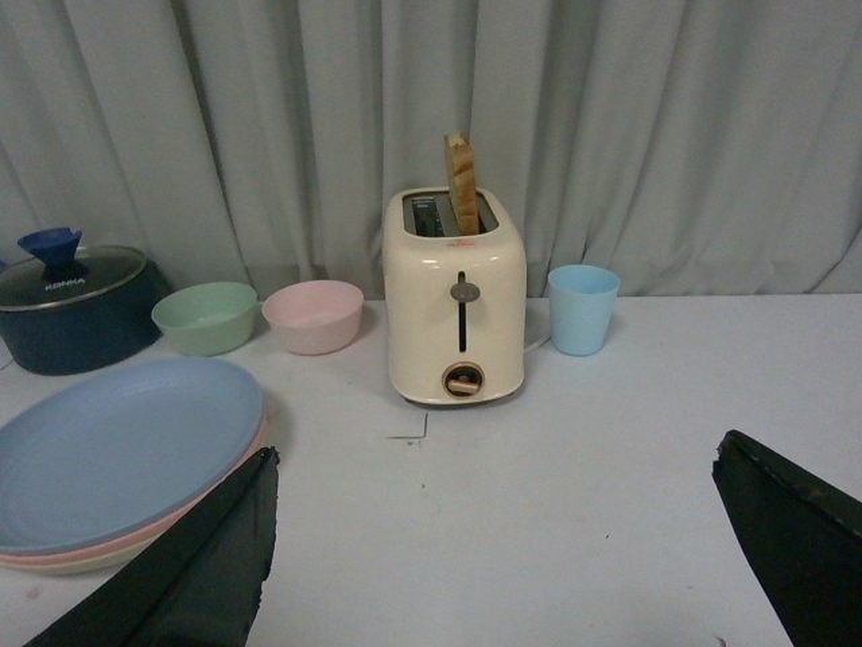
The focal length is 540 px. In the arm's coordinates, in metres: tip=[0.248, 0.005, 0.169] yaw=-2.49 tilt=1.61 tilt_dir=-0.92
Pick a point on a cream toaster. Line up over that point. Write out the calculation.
Cream toaster: pixel (455, 289)
Going straight down, the gripper lands: below the image
Gap right in the image ≈ 0.008 m
Gap up in the image ≈ 0.327 m
Image right, in the arm's axes = (cos(yaw), sin(yaw)) = (cos(-2.49), sin(-2.49)) = (-0.795, -0.606)
Image up, in the arm's axes = (-sin(yaw), cos(yaw)) = (0.606, -0.795)
Move = gap right × image right + gap up × image up = 0.008 × (-0.795, -0.606) + 0.327 × (0.606, -0.795) = (0.192, -0.265) m
Goal = tip + move = (0.248, 0.005) + (0.192, -0.265) = (0.440, -0.260) m
Length of the move = √(0.192² + (-0.265)²) = 0.327 m
Lined up before moving (within 0.02 m)? 0.327 ≥ 0.02, so no
